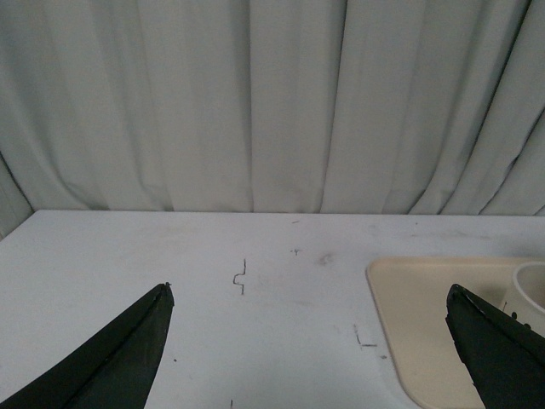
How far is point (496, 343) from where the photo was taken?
0.080 m

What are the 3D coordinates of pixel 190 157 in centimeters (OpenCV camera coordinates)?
(-12.8, -8.1, 53.1)

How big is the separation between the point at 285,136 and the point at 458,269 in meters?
0.314

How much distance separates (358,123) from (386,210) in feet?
0.606

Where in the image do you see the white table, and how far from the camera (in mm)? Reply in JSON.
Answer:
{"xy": [129, 256], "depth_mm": 509}

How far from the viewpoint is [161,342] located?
9.2cm

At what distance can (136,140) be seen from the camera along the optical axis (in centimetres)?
52.4

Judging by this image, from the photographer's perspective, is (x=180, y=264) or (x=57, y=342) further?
(x=180, y=264)

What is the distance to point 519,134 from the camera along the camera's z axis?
19.53 inches

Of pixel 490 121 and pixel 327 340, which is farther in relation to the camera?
pixel 490 121

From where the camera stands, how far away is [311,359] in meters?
0.363

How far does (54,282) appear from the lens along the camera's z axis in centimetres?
46.5

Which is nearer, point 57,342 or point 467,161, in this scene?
point 57,342

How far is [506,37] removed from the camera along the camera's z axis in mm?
433

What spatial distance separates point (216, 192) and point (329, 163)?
0.634 ft

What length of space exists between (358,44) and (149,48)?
0.267m

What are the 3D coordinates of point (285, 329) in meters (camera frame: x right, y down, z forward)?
(0.016, 0.140, 0.395)

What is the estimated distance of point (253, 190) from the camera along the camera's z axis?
571 millimetres
